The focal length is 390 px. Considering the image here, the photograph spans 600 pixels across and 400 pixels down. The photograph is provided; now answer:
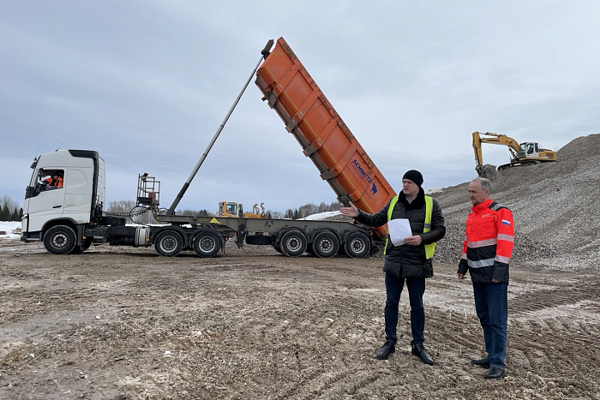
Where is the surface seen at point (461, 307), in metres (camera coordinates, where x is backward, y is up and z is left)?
(-5.94, -1.62, -2.44)

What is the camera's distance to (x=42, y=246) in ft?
53.1

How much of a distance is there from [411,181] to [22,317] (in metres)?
4.49

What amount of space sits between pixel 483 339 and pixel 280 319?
2245mm

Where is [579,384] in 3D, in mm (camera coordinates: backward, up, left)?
(-3176, -1490, -2263)

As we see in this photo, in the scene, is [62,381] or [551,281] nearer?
[62,381]

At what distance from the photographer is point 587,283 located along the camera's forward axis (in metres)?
8.97

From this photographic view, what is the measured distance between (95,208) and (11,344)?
861 centimetres

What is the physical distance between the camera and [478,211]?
3480 mm

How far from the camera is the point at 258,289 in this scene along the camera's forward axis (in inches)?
250

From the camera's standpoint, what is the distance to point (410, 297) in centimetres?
364

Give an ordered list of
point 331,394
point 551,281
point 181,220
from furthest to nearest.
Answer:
point 181,220
point 551,281
point 331,394

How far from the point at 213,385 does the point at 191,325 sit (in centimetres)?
140

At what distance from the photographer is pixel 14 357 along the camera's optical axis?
328cm

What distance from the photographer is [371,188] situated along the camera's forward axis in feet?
38.1

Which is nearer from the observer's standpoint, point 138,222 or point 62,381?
point 62,381

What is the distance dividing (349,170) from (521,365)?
8.21 meters

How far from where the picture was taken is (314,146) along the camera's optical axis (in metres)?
11.2

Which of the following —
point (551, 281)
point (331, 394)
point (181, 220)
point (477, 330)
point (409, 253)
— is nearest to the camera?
point (331, 394)

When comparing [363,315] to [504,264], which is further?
[363,315]

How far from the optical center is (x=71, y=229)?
11156 mm

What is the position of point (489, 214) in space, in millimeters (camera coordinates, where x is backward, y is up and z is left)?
(-3369, -125, -1629)

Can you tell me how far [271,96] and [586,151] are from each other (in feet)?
107
